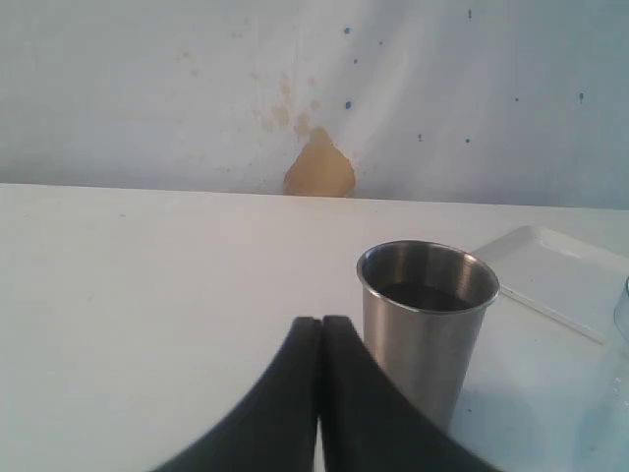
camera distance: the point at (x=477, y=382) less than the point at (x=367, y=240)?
yes
